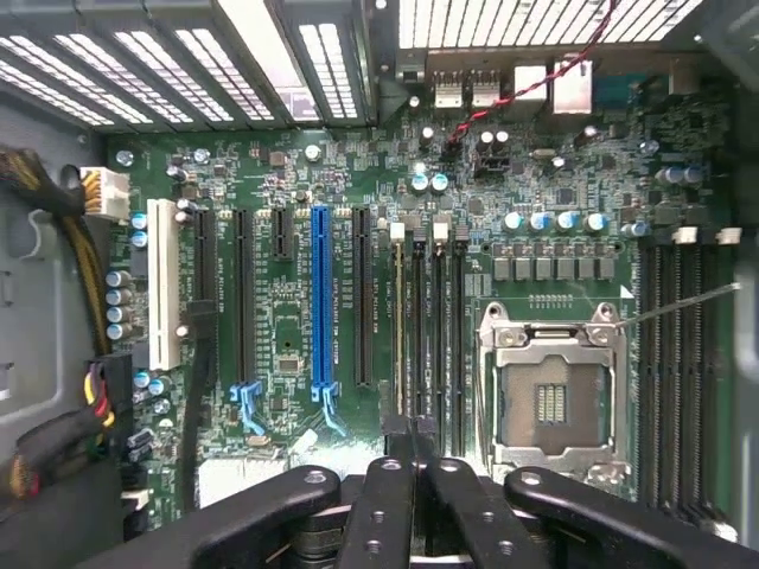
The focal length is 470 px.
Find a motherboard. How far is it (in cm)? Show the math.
Pixel: (357, 277)
Edges: (110, 313), (709, 288)
Apparent span = √((709 - 110)² + (313 - 288)²) = 600 px
Physical span ≈ 30.8 cm
Distance = focal length · physical span / apparent span = 470 · 30.8 / 600 = 24.1 cm
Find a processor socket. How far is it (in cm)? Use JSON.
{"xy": [557, 372], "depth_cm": 23.6}
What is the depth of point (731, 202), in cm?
23.5
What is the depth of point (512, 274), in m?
0.237
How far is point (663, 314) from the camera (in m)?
0.234
